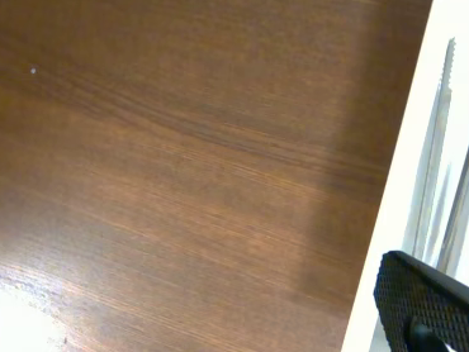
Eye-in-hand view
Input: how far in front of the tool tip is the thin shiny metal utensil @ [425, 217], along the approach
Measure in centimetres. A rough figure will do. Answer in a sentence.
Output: The remaining forward travel before the fingers are even with the thin shiny metal utensil @ [425, 217] is 21 centimetres.
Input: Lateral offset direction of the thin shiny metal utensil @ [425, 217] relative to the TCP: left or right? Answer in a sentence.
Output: From the hand's current position, the thin shiny metal utensil @ [425, 217] is to the right.
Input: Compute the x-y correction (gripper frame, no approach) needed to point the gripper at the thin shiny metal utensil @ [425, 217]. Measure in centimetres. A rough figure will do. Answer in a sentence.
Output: To line the gripper up with the thin shiny metal utensil @ [425, 217] in its own frame, it should move 21 centimetres right and 15 centimetres down.
